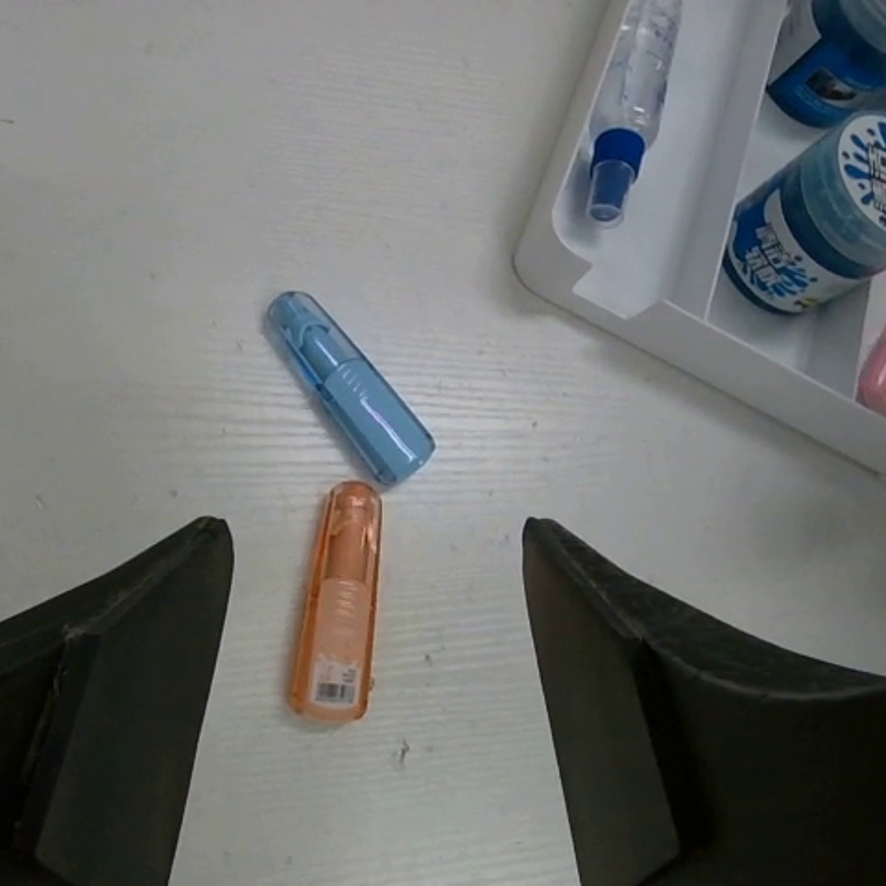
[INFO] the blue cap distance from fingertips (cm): 25.1
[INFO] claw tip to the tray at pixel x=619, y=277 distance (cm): 23.4
